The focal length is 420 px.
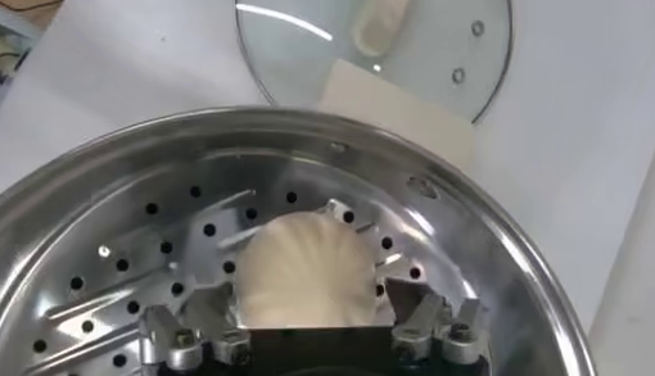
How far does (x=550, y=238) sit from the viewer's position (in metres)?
0.447

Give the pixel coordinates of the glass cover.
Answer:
[438, 32]

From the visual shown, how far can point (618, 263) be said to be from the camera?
0.456 metres

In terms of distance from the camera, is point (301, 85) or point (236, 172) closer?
point (236, 172)

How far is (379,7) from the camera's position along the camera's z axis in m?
0.411

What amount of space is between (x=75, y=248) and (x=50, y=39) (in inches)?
8.50

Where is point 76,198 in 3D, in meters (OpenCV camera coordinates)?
(-0.149, 0.006, 0.240)

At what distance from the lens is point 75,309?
0.247 m

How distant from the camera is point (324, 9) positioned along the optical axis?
0.418 m

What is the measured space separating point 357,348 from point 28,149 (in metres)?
0.337

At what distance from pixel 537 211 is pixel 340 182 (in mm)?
269

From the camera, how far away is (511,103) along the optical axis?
452 mm

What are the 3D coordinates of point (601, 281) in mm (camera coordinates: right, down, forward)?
(283, 97, 451)

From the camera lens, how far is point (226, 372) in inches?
5.46

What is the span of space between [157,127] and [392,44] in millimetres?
272

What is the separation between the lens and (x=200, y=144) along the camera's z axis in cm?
25.4

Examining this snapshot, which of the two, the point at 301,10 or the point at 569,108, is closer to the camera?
the point at 301,10

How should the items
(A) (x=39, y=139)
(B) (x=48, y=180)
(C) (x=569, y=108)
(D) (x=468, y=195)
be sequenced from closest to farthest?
(B) (x=48, y=180), (D) (x=468, y=195), (A) (x=39, y=139), (C) (x=569, y=108)
